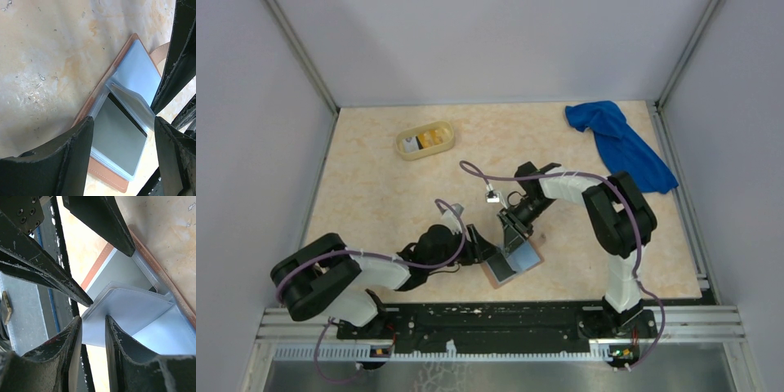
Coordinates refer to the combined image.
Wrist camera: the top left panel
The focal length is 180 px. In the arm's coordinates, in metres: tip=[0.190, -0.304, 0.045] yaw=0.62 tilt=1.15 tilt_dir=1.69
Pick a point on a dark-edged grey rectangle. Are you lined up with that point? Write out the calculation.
Dark-edged grey rectangle: pixel (119, 132)
Where the gripper would land, going straight down: (97, 119)
Offset right in the image ≈ 0.031 m
Offset up in the image ≈ -0.016 m
Image right, in the arm's axes = (cos(yaw), sin(yaw)) = (cos(0.62), sin(0.62)) = (0.814, 0.581)
Image up, in the arm's axes = (-sin(yaw), cos(yaw)) = (-0.581, 0.814)
Move = offset right * image right + offset up * image up = 0.031 * (0.814, 0.581) + (-0.016) * (-0.581, 0.814) = (0.035, 0.005) m
Target = tip + move = (0.190, -0.304) + (0.035, 0.005) = (0.225, -0.299) m
Length of the move = sqrt(0.035^2 + 0.005^2) = 0.035 m
Lined up (within 0.02 m)? 0.035 >= 0.02, so no
